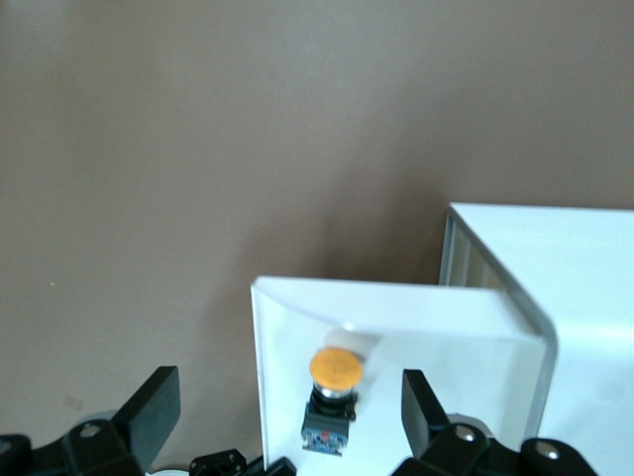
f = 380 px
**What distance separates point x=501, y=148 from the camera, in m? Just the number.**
0.43

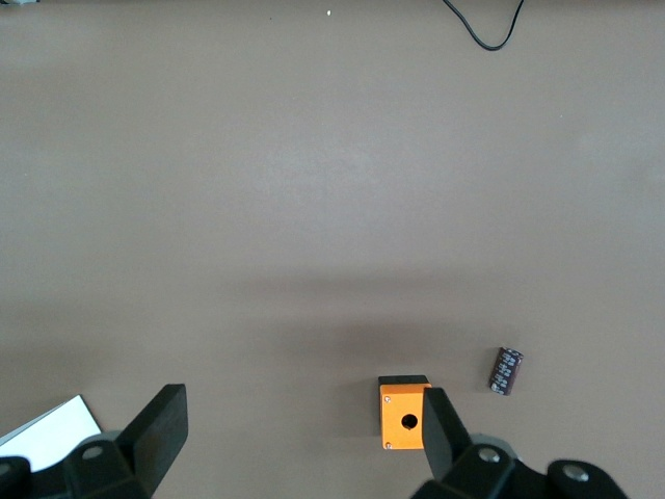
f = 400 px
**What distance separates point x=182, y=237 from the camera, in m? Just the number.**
0.58

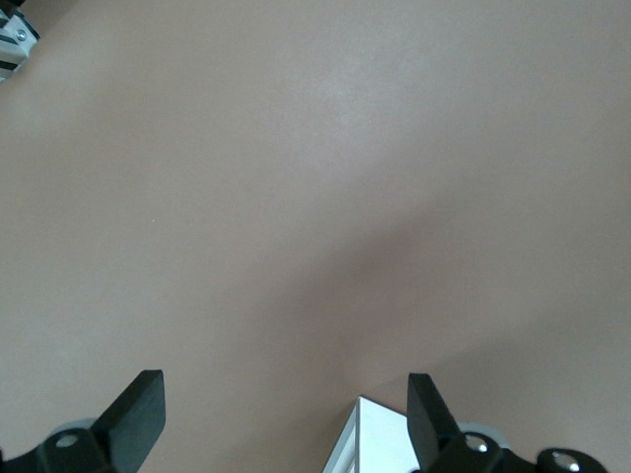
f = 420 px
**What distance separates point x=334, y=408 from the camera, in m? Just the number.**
0.53

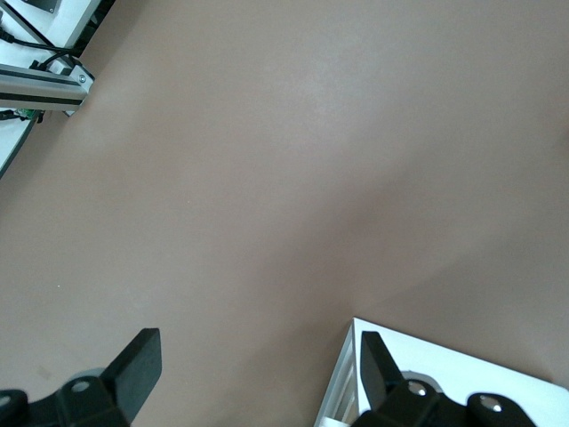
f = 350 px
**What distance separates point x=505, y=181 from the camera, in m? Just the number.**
0.48

